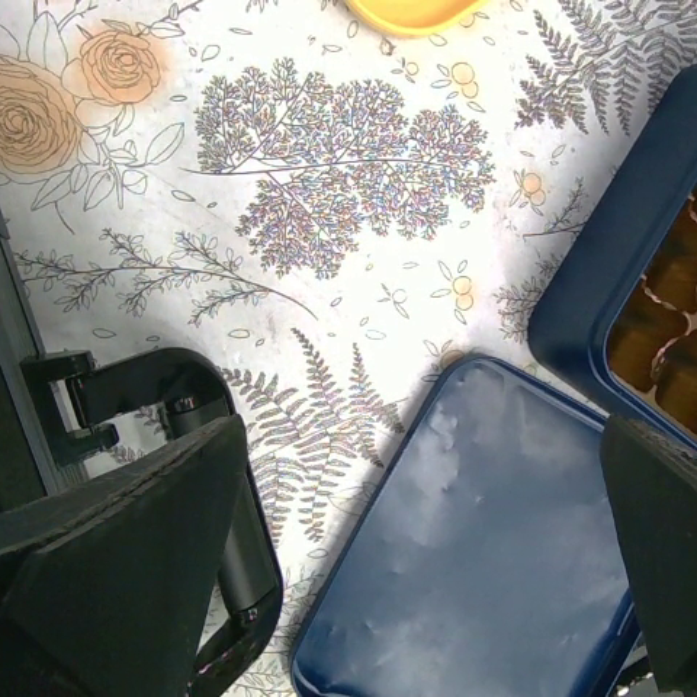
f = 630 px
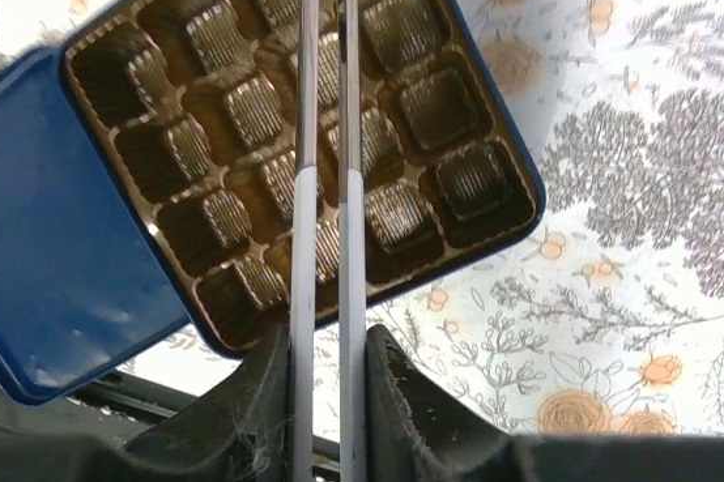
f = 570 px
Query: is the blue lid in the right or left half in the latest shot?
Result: Left
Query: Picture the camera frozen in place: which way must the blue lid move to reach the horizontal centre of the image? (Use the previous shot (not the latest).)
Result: Left
